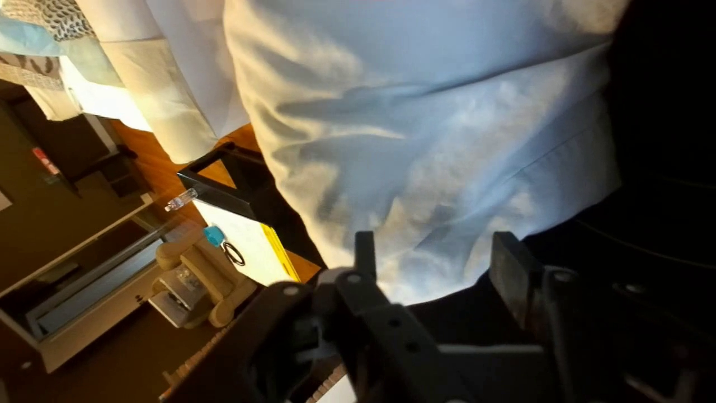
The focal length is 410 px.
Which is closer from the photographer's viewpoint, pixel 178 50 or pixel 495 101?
pixel 495 101

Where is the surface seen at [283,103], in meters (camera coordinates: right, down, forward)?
(-0.034, -0.046, 0.186)

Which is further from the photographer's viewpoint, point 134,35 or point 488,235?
point 134,35

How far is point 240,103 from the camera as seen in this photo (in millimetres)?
1892

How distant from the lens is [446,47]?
0.178m

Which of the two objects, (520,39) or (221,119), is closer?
(520,39)

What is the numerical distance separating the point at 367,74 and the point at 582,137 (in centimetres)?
12.2

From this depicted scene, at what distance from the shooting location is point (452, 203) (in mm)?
198

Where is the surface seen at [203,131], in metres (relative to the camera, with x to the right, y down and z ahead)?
(-0.661, -0.310, 1.730)

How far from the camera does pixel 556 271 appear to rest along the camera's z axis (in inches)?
4.99

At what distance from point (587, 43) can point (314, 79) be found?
0.438 feet

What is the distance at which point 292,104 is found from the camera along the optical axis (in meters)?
0.185

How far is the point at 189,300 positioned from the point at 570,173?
4.840 metres

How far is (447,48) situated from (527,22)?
0.128 ft

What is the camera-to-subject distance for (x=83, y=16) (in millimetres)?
1447

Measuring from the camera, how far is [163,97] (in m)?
1.558

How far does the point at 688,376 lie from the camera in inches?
3.94

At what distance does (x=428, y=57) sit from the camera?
0.584 ft

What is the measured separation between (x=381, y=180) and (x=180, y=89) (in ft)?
5.321

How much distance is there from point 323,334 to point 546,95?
15.1 centimetres

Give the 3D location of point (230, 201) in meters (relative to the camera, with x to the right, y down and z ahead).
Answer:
(-0.778, -0.020, 2.458)
